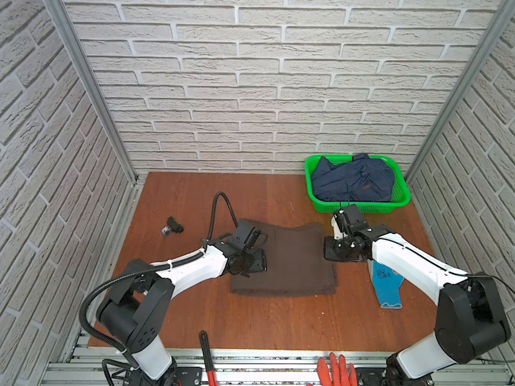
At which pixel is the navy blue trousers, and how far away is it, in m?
(364, 179), 1.129 m
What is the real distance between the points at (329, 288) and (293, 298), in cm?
11.6
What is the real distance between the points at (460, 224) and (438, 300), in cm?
60.2
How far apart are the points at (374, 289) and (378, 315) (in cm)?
8.1
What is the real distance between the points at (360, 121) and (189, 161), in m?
0.705
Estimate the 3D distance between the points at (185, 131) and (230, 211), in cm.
43.5
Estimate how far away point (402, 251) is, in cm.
57.7
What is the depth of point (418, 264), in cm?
53.7
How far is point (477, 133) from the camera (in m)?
0.900
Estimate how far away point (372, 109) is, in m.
1.045
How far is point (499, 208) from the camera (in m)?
0.813
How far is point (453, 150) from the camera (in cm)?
101.6
